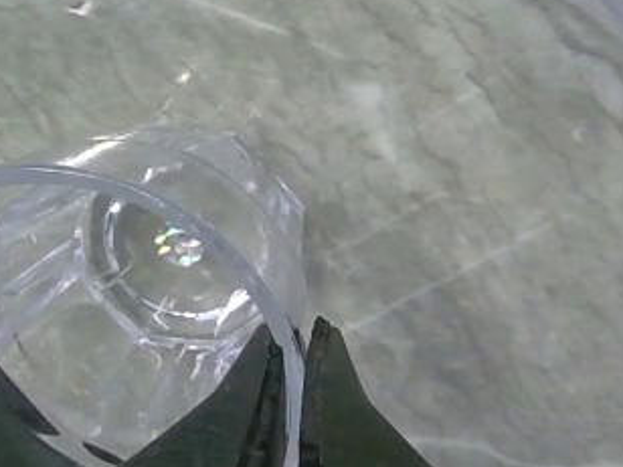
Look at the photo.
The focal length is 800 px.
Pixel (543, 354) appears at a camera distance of 0.232 meters.
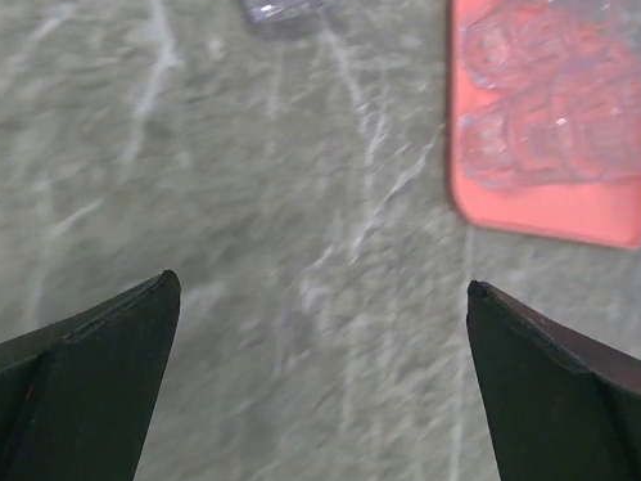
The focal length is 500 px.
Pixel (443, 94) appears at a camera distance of 0.391 meters.
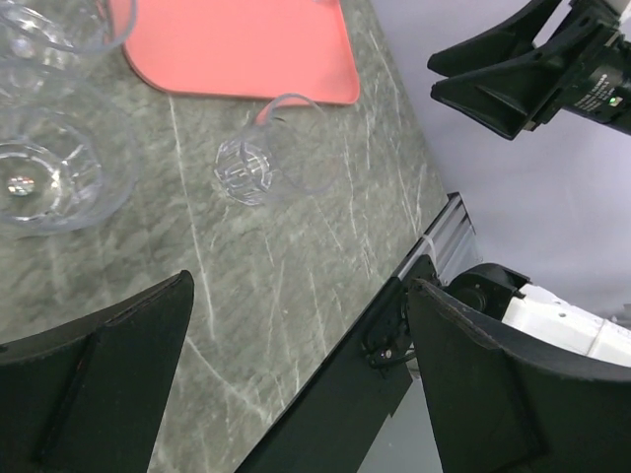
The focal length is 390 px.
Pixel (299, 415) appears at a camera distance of 0.379 meters.
